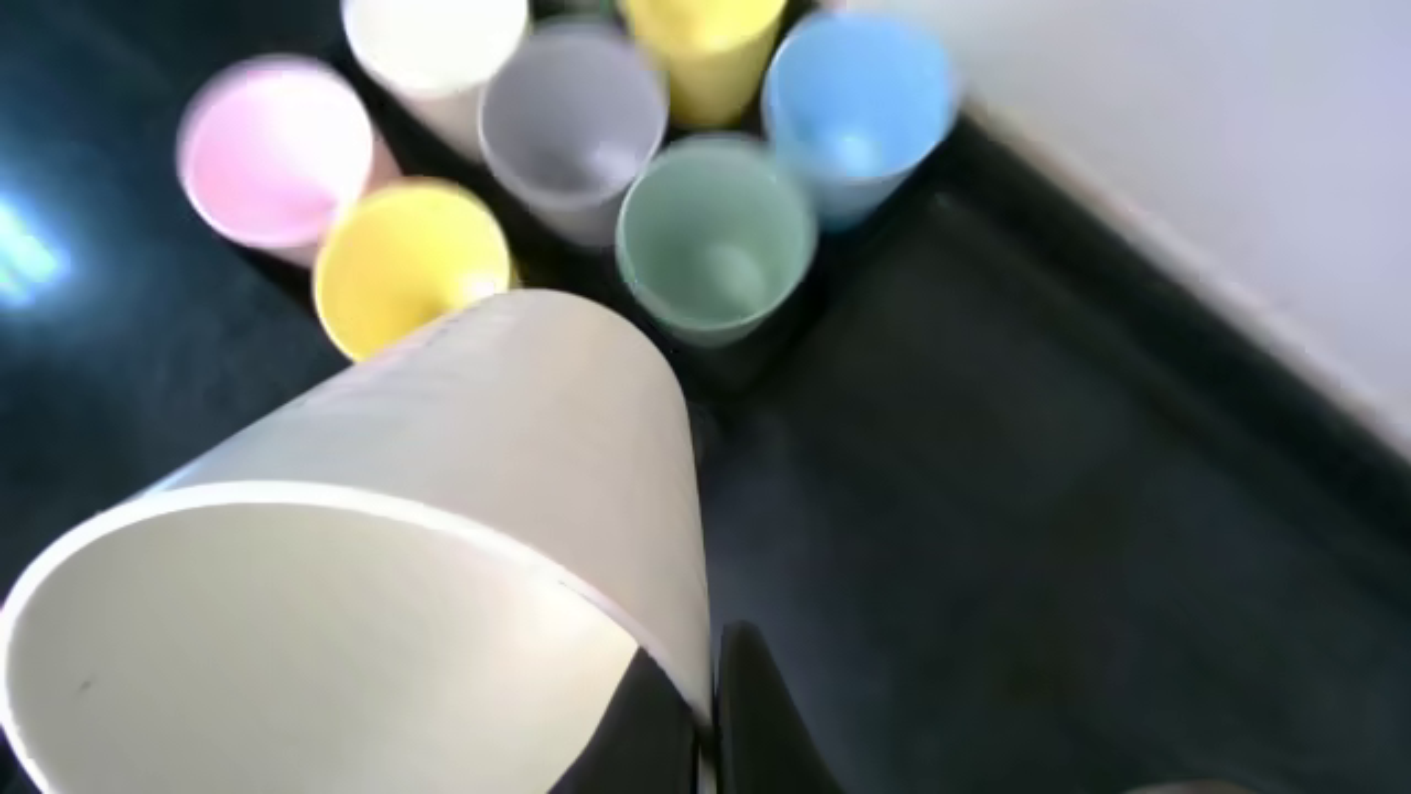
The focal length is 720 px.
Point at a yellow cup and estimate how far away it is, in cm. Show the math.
Pixel: (413, 261)
Endpoints: (316, 302), (490, 216)
Apparent size = √((490 - 316)² + (302 - 216)²) = 194 px
Actual size ≈ 7.2 cm
Depth = focal length × actual size / apparent size = 720 × 7.2 / 194 = 26.7 cm
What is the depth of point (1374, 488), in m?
0.338
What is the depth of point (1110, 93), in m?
0.285
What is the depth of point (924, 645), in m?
0.334
